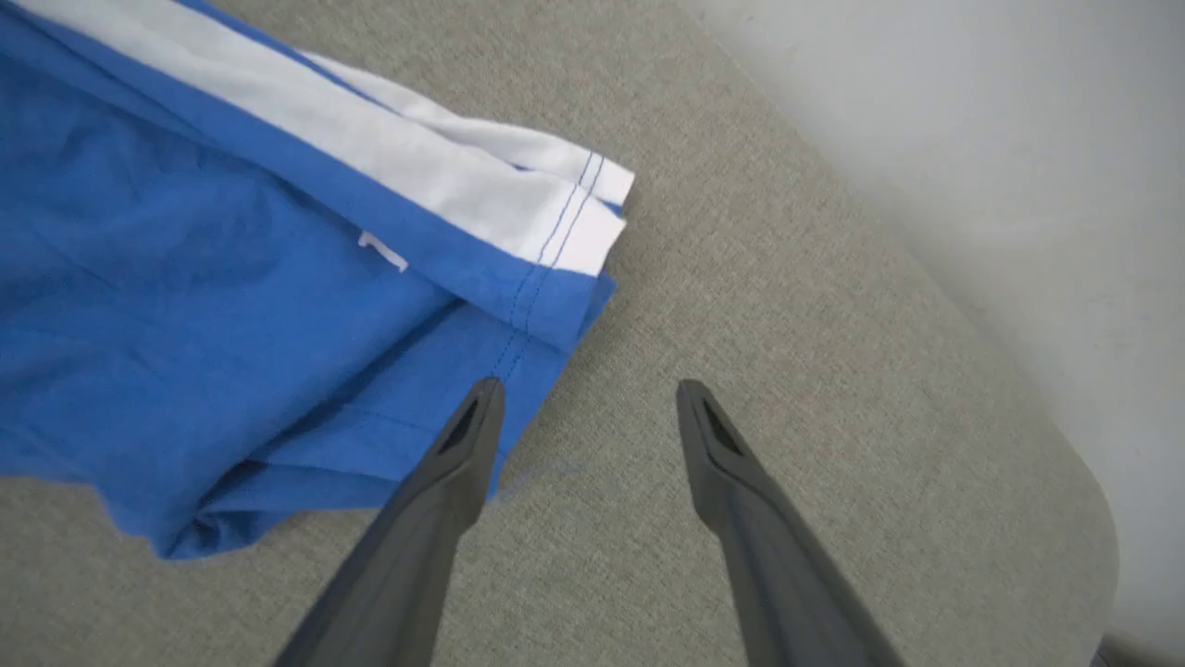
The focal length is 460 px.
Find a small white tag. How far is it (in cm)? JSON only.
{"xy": [367, 239], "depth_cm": 14.3}
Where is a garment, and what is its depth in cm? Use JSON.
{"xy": [302, 251], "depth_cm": 14.0}
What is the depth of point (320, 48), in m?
0.158
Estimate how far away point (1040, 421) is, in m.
0.249
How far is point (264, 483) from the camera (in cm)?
13.0
